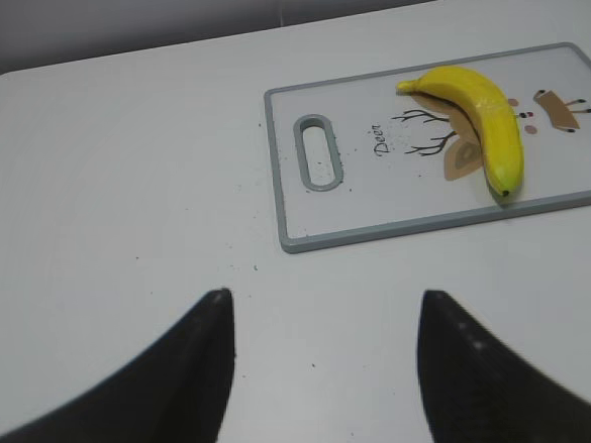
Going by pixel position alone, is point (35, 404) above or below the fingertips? In the frame, point (35, 404) is below the fingertips.
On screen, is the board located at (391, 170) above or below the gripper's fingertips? In the shot, the board located at (391, 170) is above the gripper's fingertips.
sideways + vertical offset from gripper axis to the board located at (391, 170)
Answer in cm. To center the board located at (391, 170) on the tool axis, the gripper moves 6.6 cm to the right and 7.0 cm down.
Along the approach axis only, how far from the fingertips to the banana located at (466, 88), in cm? Along where the gripper points, the separation between its tips and the banana located at (466, 88) is 40.1 cm.
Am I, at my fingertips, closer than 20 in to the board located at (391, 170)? Yes
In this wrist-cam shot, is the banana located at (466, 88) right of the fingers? Yes
